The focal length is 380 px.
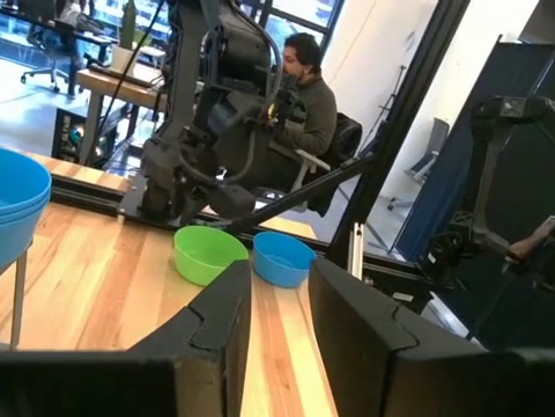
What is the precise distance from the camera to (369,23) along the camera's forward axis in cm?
352.2

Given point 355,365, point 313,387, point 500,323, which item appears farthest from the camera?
point 500,323

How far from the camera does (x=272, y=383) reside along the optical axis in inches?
17.12

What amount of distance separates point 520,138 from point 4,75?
471.3 cm

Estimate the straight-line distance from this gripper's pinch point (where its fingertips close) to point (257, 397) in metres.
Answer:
0.36

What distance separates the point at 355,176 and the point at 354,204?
54 mm

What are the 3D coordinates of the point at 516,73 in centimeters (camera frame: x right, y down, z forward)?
(137.6, -77.9, 226.7)

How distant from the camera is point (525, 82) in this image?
7.220 ft

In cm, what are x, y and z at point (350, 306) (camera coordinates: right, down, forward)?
(1.5, 2.0, 7.7)

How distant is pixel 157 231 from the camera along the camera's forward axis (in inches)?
25.55

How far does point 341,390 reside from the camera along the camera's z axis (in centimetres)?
8.3

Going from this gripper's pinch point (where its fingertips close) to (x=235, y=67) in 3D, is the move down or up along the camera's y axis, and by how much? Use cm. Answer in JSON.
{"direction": "up", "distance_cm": 19.4}

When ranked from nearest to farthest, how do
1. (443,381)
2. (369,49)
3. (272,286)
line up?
(443,381), (272,286), (369,49)

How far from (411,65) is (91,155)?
1859mm

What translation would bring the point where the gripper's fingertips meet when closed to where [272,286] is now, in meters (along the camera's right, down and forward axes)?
(-0.011, 0.109, 0.510)

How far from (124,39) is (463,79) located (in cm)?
298.3

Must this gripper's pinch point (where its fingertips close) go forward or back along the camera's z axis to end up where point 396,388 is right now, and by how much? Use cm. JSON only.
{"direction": "back", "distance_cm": 5.0}

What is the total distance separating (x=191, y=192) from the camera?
54.0cm

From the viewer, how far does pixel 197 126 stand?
0.49 metres

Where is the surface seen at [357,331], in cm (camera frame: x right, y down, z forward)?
(1.5, 2.4, 7.3)

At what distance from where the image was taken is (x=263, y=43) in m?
0.47

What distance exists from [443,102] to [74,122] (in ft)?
10.43

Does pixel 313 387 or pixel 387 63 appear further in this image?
pixel 387 63

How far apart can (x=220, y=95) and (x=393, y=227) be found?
332.2 centimetres

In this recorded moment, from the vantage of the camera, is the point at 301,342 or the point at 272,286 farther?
the point at 272,286

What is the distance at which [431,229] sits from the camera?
8.586ft

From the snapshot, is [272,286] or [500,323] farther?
[500,323]
